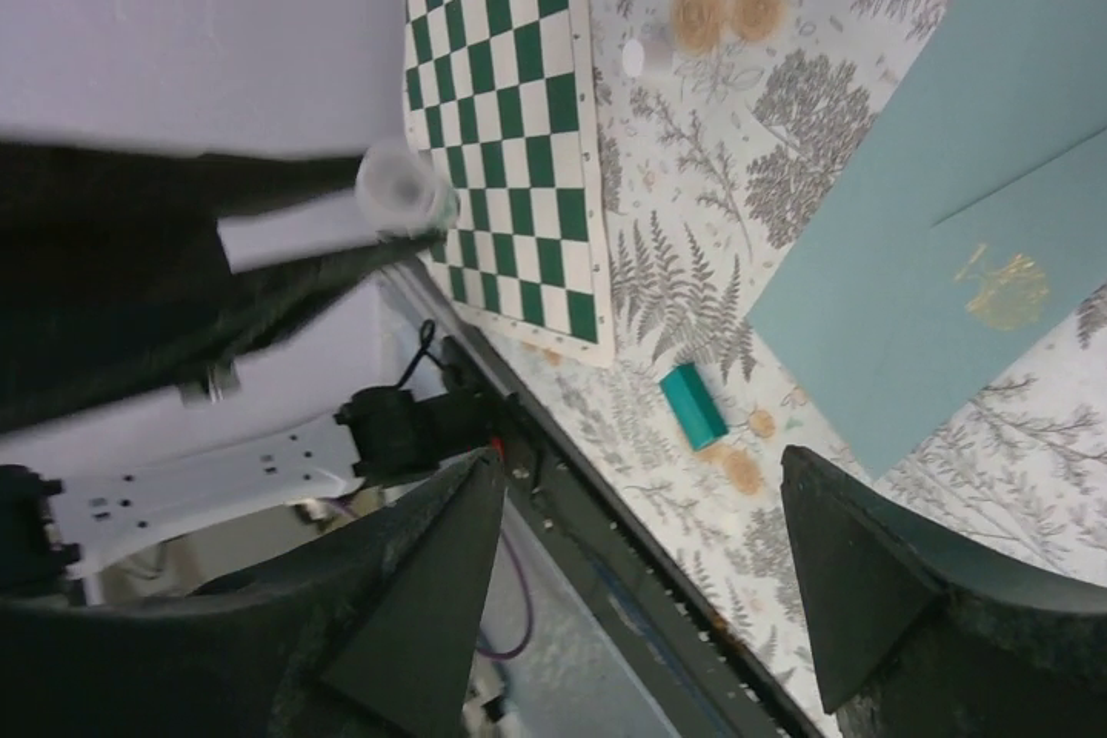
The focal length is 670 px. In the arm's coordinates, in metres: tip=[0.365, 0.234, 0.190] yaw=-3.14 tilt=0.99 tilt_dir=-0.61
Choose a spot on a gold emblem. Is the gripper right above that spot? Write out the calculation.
Gold emblem: at (1007, 303)
Spot straight below the gripper: (1012, 314)
Gap right in the picture ≈ -0.002 m
Gap up in the picture ≈ 0.004 m
Picture right, in the arm's axes = (cos(yaw), sin(yaw)) = (cos(-3.14), sin(-3.14)) = (-1.000, -0.002)
Picture up, in the arm's axes = (-sin(yaw), cos(yaw)) = (0.002, -1.000)
Move = gap right · picture right + gap up · picture up = -0.002 · (-1.000, -0.002) + 0.004 · (0.002, -1.000) = (0.002, -0.004) m
New position = tip + move = (0.365, 0.234) + (0.002, -0.004) = (0.367, 0.230) m
Distance to move = √(0.002² + (-0.004)²) = 0.004 m
Lined up (within 0.02 m)? 0.004 < 0.02, so yes
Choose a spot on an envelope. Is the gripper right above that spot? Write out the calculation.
Envelope: at (1077, 114)
Spot straight below the gripper: (1012, 314)
Gap right in the picture ≈ 0.008 m
Gap up in the picture ≈ 0.072 m
Picture right, in the arm's axes = (cos(yaw), sin(yaw)) = (cos(-3.14), sin(-3.14)) = (-1.000, -0.002)
Picture up, in the arm's axes = (-sin(yaw), cos(yaw)) = (0.002, -1.000)
Move = gap right · picture right + gap up · picture up = 0.008 · (-1.000, -0.002) + 0.072 · (0.002, -1.000) = (-0.008, -0.072) m
New position = tip + move = (0.365, 0.234) + (-0.008, -0.072) = (0.357, 0.162) m
Distance to move = √((-0.008)² + (-0.072)²) = 0.072 m
Lined up (within 0.02 m)? 0.072 ≥ 0.02, so no
